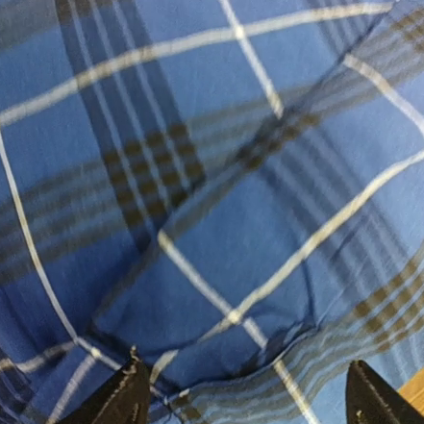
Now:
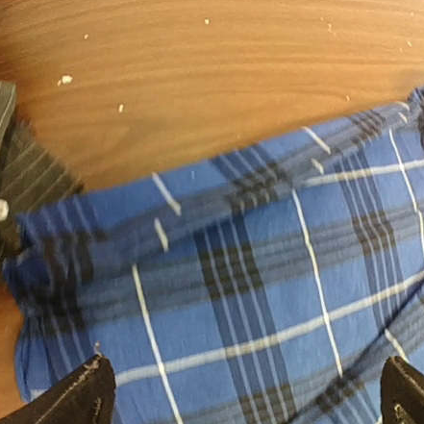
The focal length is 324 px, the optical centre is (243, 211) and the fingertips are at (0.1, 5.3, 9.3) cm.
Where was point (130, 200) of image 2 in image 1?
out of view
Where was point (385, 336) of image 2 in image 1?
[345, 63]
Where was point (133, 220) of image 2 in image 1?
out of view
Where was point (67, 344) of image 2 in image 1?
out of view
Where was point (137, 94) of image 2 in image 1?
out of view
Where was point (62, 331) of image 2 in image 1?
out of view
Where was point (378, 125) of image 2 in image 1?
out of view
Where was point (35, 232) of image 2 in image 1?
out of view
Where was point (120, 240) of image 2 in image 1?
out of view
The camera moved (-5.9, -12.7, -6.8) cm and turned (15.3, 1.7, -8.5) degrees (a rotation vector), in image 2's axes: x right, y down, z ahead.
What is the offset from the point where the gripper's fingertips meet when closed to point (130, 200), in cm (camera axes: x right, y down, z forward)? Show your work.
Match in image 1: out of view, so can't triangulate
Depth by eye ≈ 18.2 cm
Right of the camera ≈ -6.7 cm
Down from the camera ≈ -0.7 cm
From the fingertips = (right, down, depth) - fingertips = (-6.7, -0.7, 18.2) - (0.1, 5.3, 9.3) = (-6.8, -6.0, 8.9) cm
Would the fingertips close on that exact spot? no
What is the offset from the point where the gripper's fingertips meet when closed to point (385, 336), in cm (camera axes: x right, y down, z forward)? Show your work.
Match in image 1: (345, 63)
Lens distortion: too large to triangulate
Depth by eye ≈ 23.3 cm
Right of the camera ≈ 11.5 cm
Down from the camera ≈ 10.2 cm
From the fingertips = (right, down, depth) - fingertips = (11.5, 10.2, 23.3) - (0.1, 5.3, 9.3) = (11.4, 4.9, 14.0) cm
Would the fingertips close on that exact spot? no
